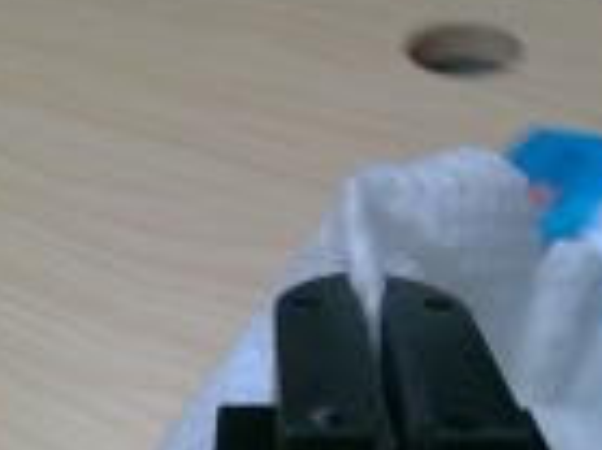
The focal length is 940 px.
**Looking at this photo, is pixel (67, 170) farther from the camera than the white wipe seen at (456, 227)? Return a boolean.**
True

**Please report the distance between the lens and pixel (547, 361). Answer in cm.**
13.5

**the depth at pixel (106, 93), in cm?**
40.1

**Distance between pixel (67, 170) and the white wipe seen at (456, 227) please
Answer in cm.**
25.5

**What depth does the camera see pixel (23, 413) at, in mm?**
260

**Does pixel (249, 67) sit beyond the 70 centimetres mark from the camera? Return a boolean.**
False

